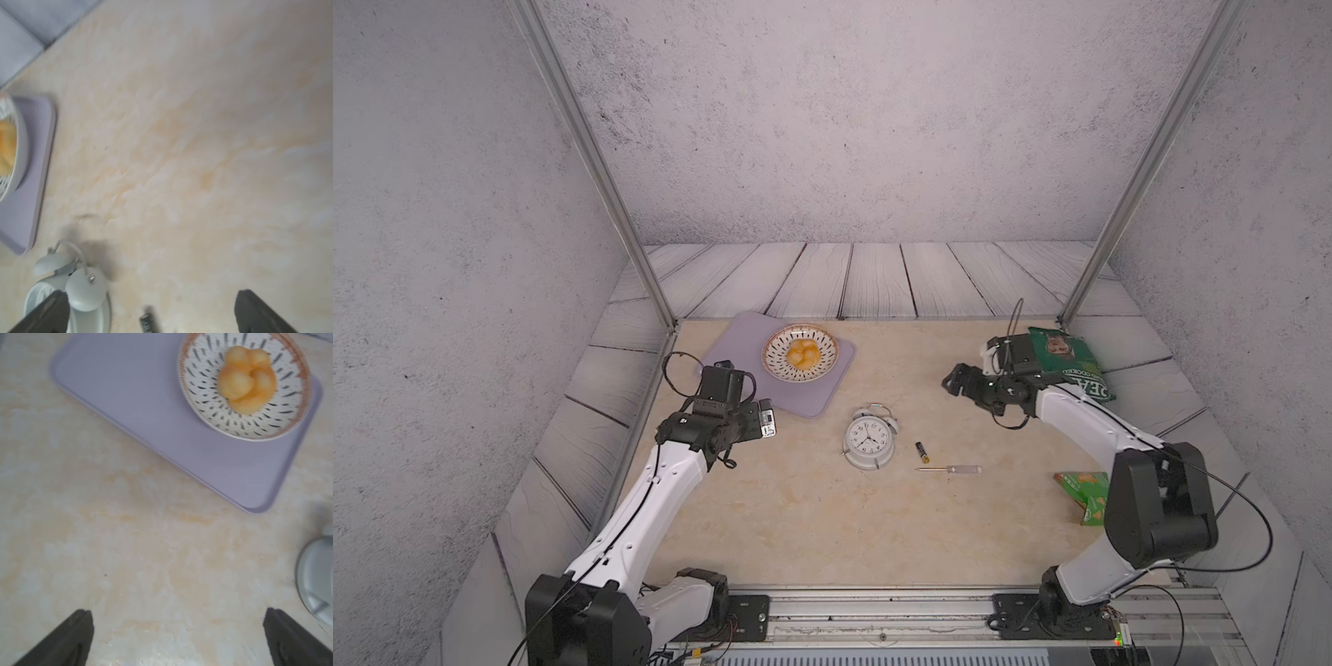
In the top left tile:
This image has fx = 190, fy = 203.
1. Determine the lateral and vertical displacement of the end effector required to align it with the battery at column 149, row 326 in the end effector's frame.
0.004 m left, then 0.139 m down.
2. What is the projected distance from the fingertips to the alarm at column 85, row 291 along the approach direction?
0.079 m.
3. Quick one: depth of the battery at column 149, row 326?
0.211 m.
